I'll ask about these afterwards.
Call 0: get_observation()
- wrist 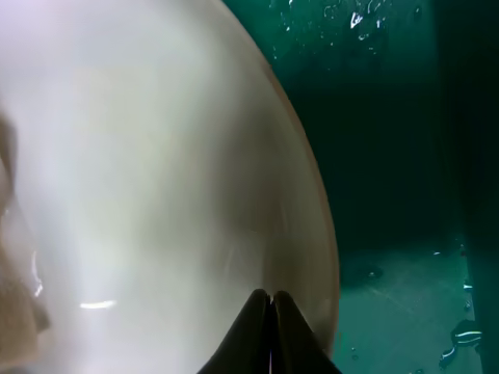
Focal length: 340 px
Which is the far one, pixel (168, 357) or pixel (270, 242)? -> pixel (168, 357)
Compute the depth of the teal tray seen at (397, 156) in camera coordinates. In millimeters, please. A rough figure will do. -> 84
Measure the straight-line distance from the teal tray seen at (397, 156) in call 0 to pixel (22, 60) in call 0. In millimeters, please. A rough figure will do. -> 108
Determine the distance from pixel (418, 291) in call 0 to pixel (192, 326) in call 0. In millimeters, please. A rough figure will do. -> 72
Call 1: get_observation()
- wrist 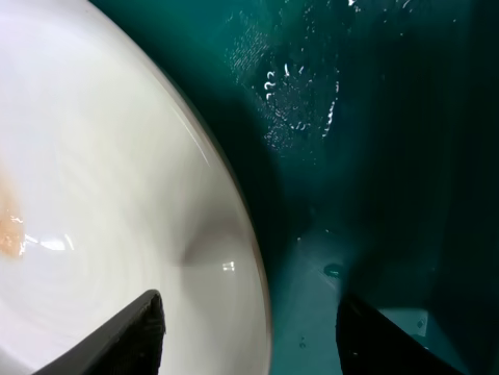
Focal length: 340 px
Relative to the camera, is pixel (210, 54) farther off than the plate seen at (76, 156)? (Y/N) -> N.
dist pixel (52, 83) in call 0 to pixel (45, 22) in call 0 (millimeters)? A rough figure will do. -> 16
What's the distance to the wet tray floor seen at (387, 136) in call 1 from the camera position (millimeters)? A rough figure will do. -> 83
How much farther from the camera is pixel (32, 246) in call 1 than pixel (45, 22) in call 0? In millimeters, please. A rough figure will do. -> 34
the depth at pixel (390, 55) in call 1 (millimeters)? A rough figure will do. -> 77
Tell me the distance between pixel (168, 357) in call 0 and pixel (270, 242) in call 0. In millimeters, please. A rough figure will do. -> 59
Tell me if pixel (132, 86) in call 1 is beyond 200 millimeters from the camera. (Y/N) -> N.
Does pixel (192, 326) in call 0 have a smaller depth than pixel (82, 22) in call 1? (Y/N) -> N.
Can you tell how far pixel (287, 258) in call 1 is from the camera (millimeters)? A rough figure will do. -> 101
